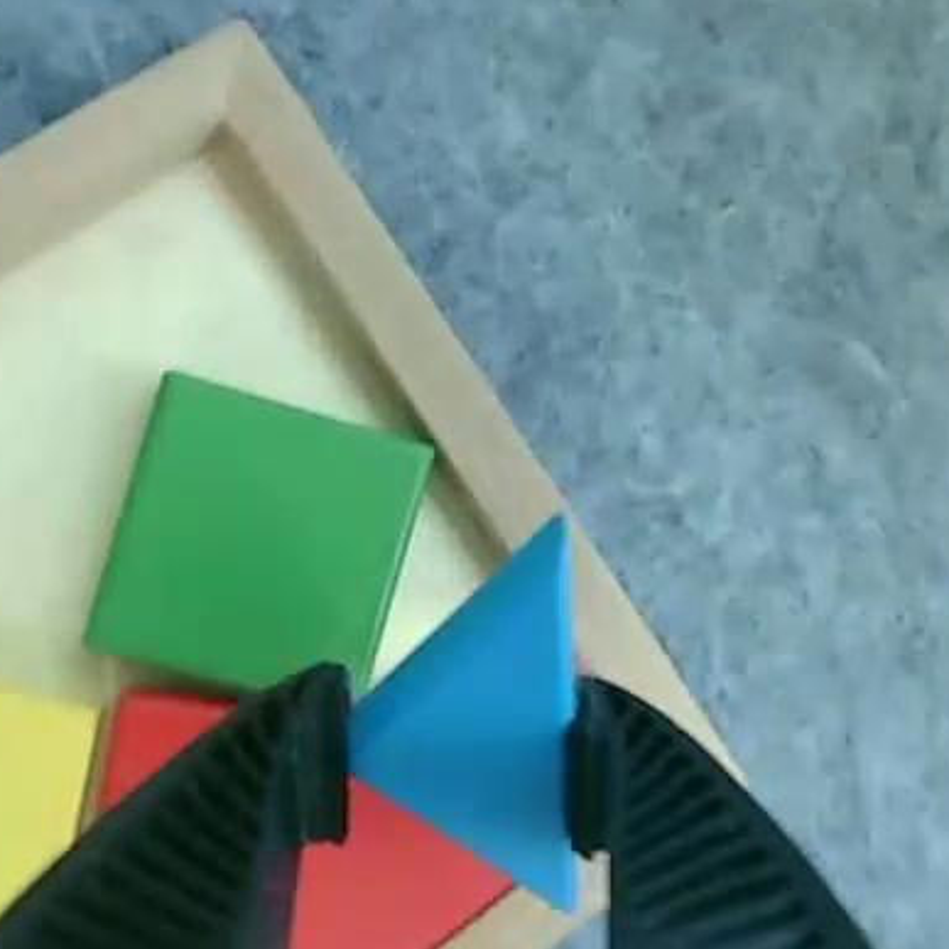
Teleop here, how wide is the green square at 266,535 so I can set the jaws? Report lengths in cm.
about 3cm

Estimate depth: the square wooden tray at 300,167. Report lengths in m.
about 0.14m

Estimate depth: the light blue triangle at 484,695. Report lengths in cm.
about 11cm

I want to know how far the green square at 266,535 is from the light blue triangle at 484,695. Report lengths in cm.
about 4cm

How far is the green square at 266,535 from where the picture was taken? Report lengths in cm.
about 14cm

